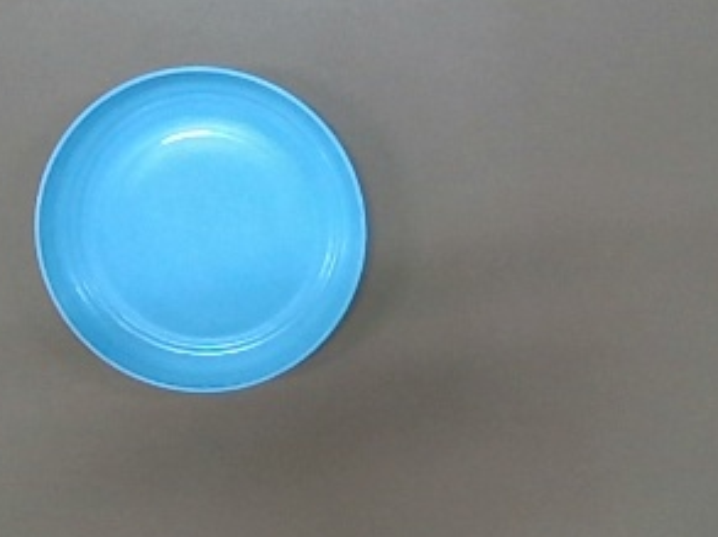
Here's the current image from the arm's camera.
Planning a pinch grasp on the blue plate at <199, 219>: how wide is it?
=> My estimate is 198 mm.
